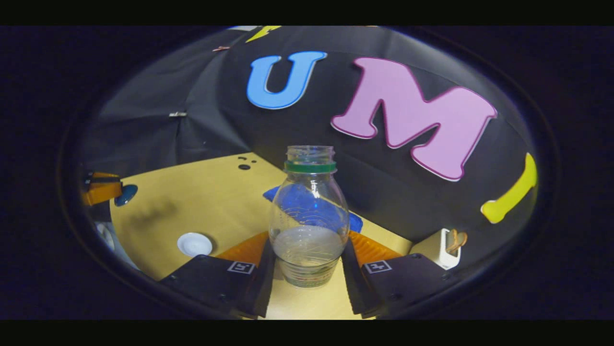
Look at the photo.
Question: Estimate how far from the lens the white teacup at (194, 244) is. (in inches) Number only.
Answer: 10.0

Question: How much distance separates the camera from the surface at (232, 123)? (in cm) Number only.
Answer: 63.9

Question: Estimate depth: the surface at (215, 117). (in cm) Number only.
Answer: 62.0

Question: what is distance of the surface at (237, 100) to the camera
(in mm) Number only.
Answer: 548

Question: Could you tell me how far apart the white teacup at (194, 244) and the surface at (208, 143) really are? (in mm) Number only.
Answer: 710

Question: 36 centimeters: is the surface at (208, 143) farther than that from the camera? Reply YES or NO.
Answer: YES.

